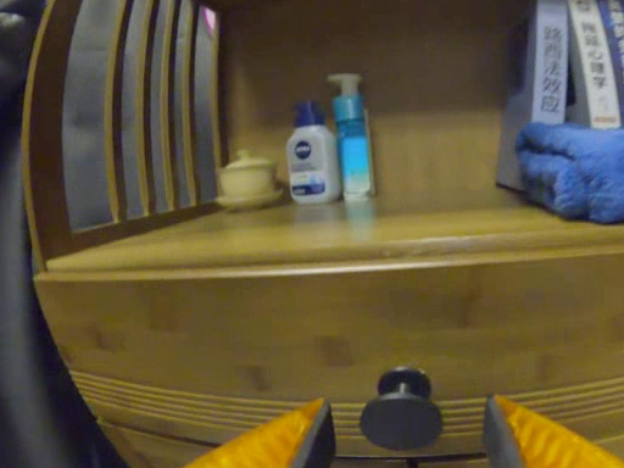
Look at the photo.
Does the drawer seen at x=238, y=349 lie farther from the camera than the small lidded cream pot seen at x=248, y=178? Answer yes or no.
No.
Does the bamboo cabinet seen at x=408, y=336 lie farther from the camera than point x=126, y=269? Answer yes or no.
No.
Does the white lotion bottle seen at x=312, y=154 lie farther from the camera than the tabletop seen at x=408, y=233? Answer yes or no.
Yes.
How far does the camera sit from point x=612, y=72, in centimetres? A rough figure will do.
29
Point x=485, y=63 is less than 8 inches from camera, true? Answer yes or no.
No.
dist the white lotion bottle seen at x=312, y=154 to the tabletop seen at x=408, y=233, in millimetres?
290
